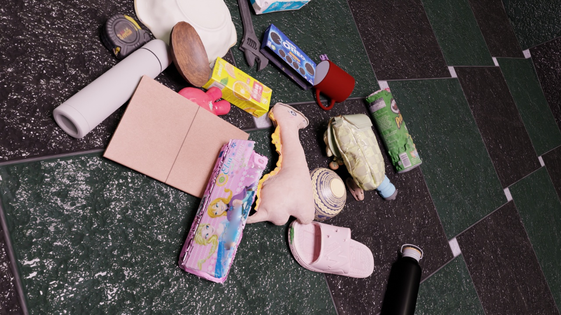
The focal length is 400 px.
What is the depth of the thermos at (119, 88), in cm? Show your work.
Edges: (60, 127), (168, 47)
Physical size across the line of sight ≈ 21.2 cm
Size in pixels = sqrt((168 - 60)^2 + (127 - 47)^2) = 134 px
Depth = focal length * physical size / size in pixels = 400 * 21.2 / 134 = 63.3 cm
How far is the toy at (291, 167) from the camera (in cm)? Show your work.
Edges: (299, 111), (276, 225)
Physical size across the line of sight ≈ 22.8 cm
Size in pixels = sqrt((299 - 276)^2 + (225 - 111)^2) = 116 px
Depth = focal length * physical size / size in pixels = 400 * 22.8 / 116 = 78.6 cm
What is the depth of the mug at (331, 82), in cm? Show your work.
Edges: (324, 54), (324, 110)
Physical size across the line of sight ≈ 13.3 cm
Size in pixels = 110 - 54 = 56 px
Depth = focal length * physical size / size in pixels = 400 * 13.3 / 56 = 95.0 cm
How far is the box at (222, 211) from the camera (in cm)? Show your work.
Edges: (252, 141), (198, 276)
Physical size across the line of sight ≈ 23.4 cm
Size in pixels = sqrt((252 - 198)^2 + (276 - 141)^2) = 145 px
Depth = focal length * physical size / size in pixels = 400 * 23.4 / 145 = 64.6 cm
